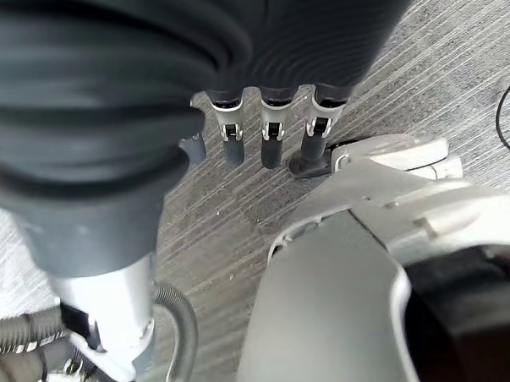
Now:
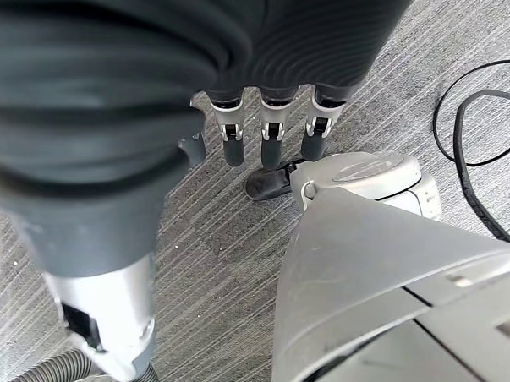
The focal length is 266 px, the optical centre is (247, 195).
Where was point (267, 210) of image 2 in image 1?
[307, 188]
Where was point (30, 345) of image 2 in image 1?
hidden
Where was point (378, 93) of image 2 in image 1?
[437, 81]
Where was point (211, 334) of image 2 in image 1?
[239, 296]
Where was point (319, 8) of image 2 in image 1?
on the gripper
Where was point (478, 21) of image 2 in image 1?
out of view
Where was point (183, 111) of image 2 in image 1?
on the gripper
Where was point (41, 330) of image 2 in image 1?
hidden
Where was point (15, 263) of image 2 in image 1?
hidden
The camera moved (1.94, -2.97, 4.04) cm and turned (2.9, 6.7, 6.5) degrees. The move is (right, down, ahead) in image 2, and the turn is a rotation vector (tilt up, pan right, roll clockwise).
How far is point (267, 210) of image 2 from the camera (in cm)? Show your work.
In image 1: (307, 188)
Lens distortion: small
Corrected for the turn = (307, 188) rotated by (-2.9, -6.7, -6.5) degrees = (275, 197)
Shift in y = 197 - 210 = -13 px
Pixels from centre = 197 - 195 = 2 px
Depth = (focal length · move down - pixels from centre · move ahead) / shift = (266 · (-2.97) - 2 · 4.04) / (-13) = (-790.02 - 8.08) / (-13) = -798.1 / (-13) = 61.4 cm
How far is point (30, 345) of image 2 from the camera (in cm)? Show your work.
In image 1: hidden, so can't triangulate
Depth ≈ 80.9 cm
